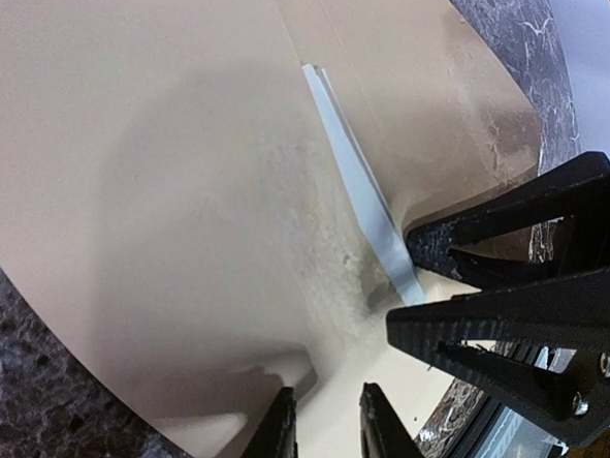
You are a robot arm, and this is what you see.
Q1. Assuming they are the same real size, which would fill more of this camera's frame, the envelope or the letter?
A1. the envelope

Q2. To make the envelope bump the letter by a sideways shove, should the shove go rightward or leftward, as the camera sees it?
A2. rightward

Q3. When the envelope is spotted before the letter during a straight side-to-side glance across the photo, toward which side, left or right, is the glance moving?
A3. right

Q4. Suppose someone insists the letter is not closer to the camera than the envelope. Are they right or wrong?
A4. right

